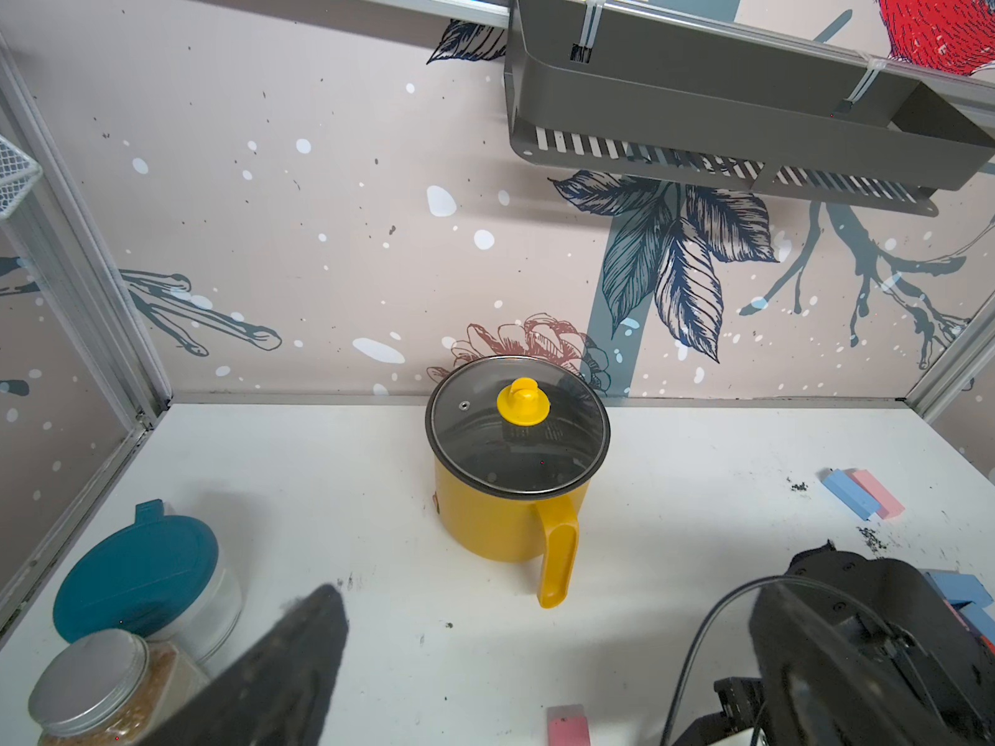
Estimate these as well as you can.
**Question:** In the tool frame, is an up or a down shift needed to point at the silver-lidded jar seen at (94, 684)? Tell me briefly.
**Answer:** You'd move down.

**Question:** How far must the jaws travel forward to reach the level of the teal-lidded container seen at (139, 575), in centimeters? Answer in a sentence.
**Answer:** Looking down the gripper's axis, the fingertips are behind the teal-lidded container seen at (139, 575) by 13.0 cm.

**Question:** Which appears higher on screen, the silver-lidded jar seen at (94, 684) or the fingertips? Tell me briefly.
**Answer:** In the photo, the fingertips appear higher than the silver-lidded jar seen at (94, 684).

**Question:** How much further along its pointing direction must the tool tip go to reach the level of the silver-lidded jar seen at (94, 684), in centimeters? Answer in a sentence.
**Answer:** The approach-axis offset between the TCP and the silver-lidded jar seen at (94, 684) is 6.0 cm.

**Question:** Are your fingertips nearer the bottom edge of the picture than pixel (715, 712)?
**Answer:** No.

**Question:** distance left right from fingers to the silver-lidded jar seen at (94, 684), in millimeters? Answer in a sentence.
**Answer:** Taken left-right from the claw, the silver-lidded jar seen at (94, 684) is located 233 mm to the left.

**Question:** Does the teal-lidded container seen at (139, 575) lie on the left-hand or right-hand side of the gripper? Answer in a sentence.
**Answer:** Relative to the end effector, the teal-lidded container seen at (139, 575) falls on the left.

